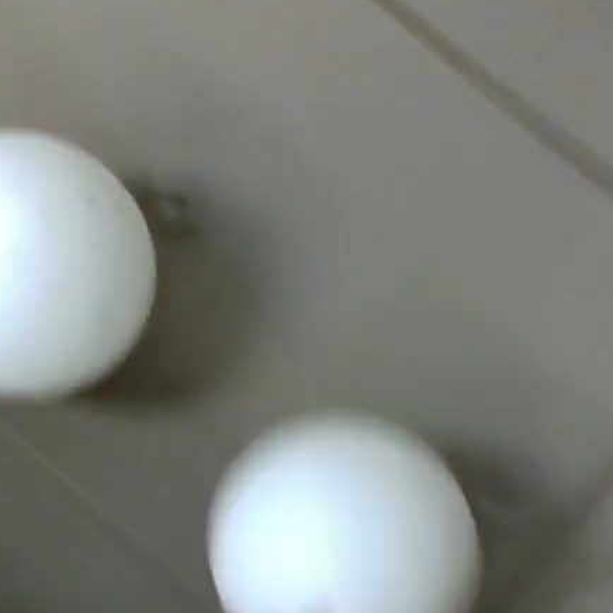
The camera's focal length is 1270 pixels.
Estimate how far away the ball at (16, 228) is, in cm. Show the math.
True span ≈ 3.9 cm
Opposite edges: (16, 130), (16, 398)
Span in the image = 398 - 130 = 268 px
Distance = focal length * true span / span in the image = 1270 * 3.9 / 268 = 18.5 cm
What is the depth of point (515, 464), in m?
0.211
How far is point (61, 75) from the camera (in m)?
0.213
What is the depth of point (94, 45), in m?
0.214
